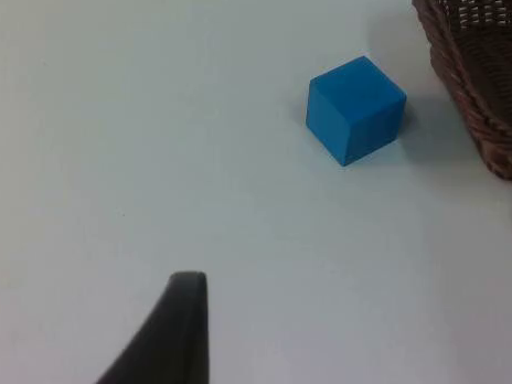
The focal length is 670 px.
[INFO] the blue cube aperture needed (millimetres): 70
